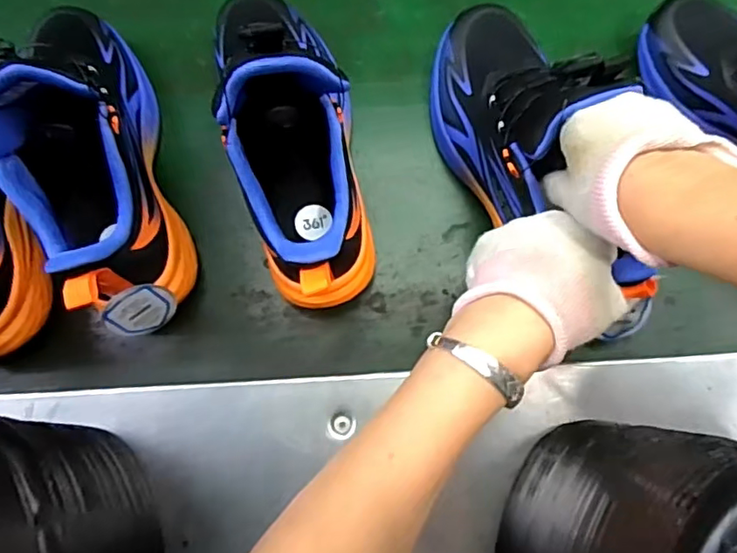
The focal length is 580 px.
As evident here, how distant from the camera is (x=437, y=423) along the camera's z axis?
270 mm

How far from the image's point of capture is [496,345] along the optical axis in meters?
0.282

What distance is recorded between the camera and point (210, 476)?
390 mm

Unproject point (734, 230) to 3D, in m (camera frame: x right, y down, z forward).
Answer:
(0.149, -0.019, 0.228)

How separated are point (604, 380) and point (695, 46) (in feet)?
0.828

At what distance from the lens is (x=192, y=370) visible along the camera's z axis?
1.447 ft

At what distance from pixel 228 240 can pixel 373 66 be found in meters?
0.187

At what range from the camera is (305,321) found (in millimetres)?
443

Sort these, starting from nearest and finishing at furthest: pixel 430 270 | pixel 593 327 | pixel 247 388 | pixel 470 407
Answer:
pixel 470 407 < pixel 593 327 < pixel 247 388 < pixel 430 270

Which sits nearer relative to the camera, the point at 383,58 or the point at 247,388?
the point at 247,388

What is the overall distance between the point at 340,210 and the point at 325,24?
0.214 metres

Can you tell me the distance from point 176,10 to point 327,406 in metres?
0.363

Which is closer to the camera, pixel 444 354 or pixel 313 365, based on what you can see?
pixel 444 354

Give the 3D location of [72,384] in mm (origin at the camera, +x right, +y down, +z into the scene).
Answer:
(-226, 83, 449)

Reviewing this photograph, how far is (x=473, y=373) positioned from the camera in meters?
0.274

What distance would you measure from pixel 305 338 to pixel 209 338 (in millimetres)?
73

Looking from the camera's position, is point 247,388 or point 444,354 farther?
point 247,388

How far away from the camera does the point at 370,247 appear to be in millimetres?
428

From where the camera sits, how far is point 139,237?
37.3 centimetres

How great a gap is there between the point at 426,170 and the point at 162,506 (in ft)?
1.017

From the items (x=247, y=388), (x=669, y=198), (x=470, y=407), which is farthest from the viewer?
(x=247, y=388)

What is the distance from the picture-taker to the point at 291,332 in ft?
1.451

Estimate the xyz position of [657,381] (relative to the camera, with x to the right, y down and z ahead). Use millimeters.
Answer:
(204, 74, 397)
